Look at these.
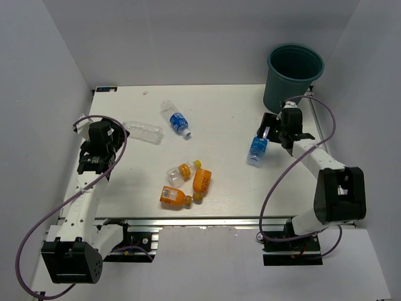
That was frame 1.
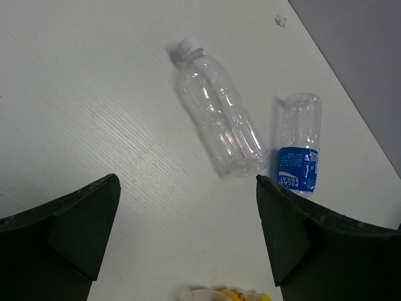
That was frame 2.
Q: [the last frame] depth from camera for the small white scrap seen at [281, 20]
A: 0.471 m
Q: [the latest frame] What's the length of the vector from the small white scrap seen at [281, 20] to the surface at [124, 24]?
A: 0.307 m
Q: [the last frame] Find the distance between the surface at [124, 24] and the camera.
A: 0.331 m
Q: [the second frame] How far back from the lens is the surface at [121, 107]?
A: 0.324 m
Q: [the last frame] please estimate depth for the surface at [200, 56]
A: 0.370 m
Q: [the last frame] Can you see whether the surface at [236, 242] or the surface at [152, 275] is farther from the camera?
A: The surface at [236, 242]
